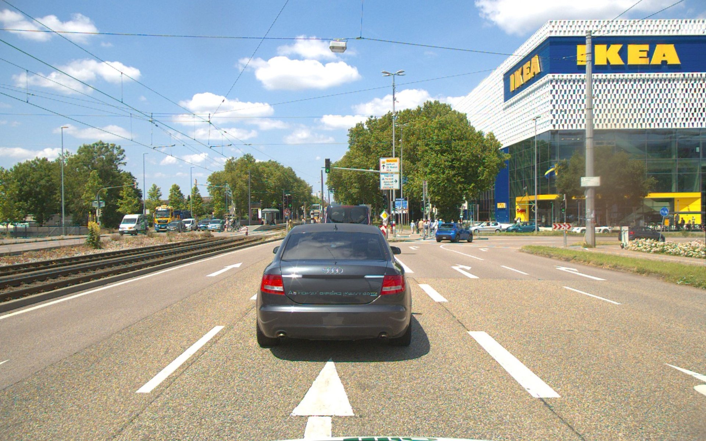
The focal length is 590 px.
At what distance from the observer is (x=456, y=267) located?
1891 centimetres

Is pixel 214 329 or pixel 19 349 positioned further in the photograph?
pixel 214 329

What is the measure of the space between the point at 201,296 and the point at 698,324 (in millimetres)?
8624

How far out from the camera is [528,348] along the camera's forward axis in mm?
7116

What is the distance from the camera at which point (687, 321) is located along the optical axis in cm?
913

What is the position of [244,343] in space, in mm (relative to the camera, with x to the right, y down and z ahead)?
(-1370, 1447, 7112)

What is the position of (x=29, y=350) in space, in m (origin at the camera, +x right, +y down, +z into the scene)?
(-3.78, 1.47, 6.82)

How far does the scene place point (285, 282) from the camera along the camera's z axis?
6290 mm

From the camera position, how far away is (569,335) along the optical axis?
7855 mm

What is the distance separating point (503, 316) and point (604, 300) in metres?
3.24

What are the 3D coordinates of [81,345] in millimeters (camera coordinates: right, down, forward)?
(-3304, 1461, 7077)

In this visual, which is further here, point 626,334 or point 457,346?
point 626,334

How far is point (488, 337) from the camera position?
25.5ft

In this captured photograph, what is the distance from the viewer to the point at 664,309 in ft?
34.0

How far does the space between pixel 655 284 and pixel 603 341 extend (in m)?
8.30

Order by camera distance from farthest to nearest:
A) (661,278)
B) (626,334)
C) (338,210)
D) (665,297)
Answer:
(338,210)
(661,278)
(665,297)
(626,334)

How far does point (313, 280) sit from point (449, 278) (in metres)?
9.66

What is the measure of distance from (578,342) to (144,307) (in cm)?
699

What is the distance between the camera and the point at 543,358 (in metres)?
6.57

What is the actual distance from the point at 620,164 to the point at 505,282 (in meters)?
71.0

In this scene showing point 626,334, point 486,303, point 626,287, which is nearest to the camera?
point 626,334

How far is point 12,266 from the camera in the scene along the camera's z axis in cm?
2145

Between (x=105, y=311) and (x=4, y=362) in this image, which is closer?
(x=4, y=362)
